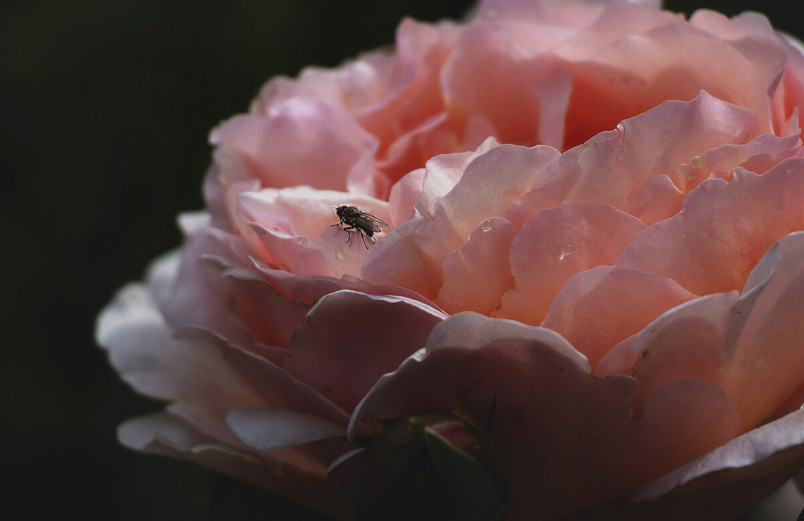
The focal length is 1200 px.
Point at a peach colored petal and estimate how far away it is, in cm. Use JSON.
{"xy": [636, 157], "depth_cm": 13.3}
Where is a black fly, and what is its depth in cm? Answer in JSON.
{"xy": [360, 222], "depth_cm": 14.3}
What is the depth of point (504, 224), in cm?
13.1
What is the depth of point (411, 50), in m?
0.174
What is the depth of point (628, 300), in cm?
12.8
